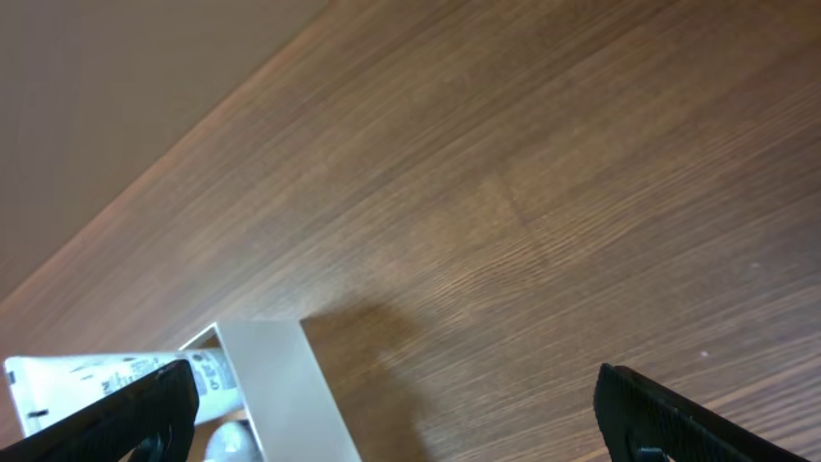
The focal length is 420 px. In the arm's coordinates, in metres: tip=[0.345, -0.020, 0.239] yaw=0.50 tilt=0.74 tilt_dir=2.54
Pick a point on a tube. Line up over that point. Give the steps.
Tube: pixel (58, 384)
Spot straight below the gripper: (532, 341)
Error right in the image ≈ -0.242 m
Error up in the image ≈ -0.024 m
Image right, in the arm's axes = (cos(yaw), sin(yaw)) = (cos(0.50), sin(0.50)) = (0.878, 0.479)
Image up, in the arm's axes = (-sin(yaw), cos(yaw)) = (-0.479, 0.878)
Move = error right · image right + error up · image up = -0.242 · (0.878, 0.479) + (-0.024) · (-0.479, 0.878) = (-0.201, -0.137) m
Goal = tip + move = (0.345, -0.020) + (-0.201, -0.137) = (0.144, -0.157) m
Length of the move = √((-0.201)² + (-0.137)²) = 0.243 m
Lined up before moving (within 0.02 m)? 0.243 ≥ 0.02, so no
